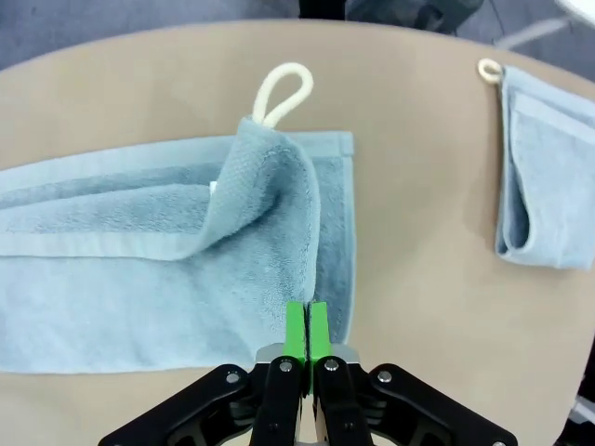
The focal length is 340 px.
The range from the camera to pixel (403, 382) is 3.6 in.
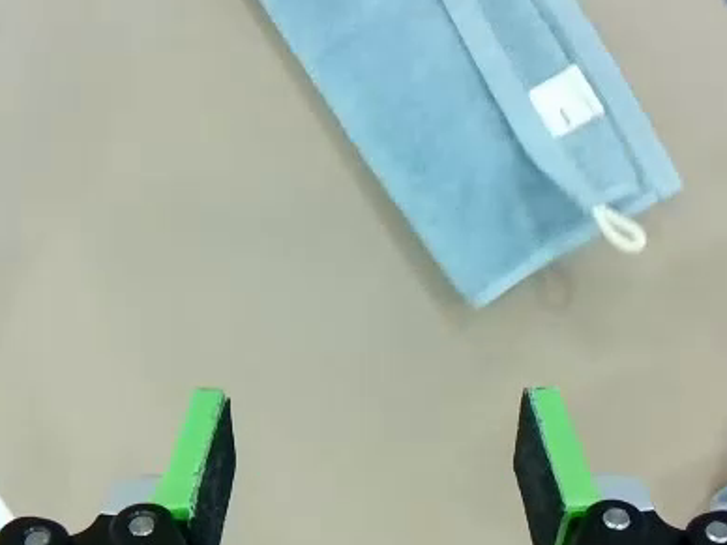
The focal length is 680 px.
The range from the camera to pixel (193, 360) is 15.8 in.
